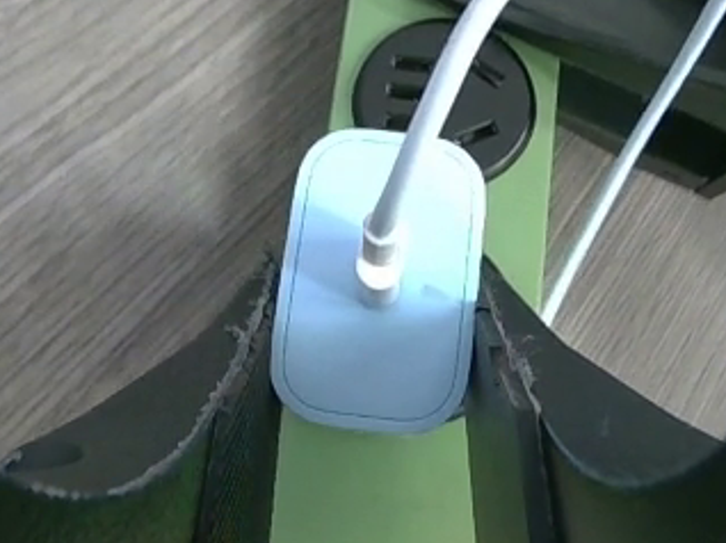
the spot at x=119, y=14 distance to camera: 18.2 cm
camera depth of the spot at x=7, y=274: 16.9 cm
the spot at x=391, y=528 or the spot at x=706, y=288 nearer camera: the spot at x=391, y=528
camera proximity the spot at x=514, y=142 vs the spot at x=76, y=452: the spot at x=76, y=452
